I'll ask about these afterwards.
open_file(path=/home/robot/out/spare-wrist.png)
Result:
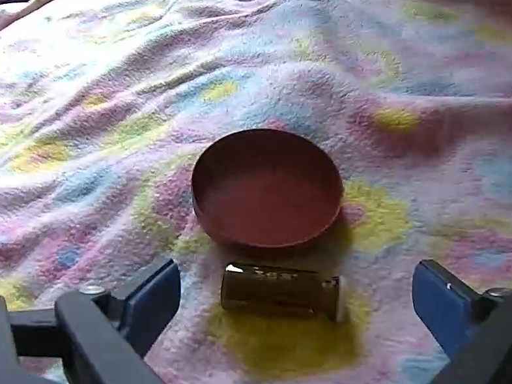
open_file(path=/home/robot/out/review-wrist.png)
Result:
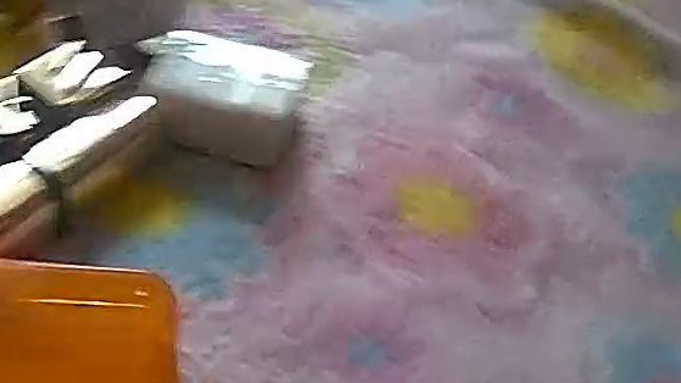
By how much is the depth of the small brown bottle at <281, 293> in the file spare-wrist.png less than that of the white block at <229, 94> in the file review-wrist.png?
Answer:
5.2 centimeters
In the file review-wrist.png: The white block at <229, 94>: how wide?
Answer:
~4.5 centimeters
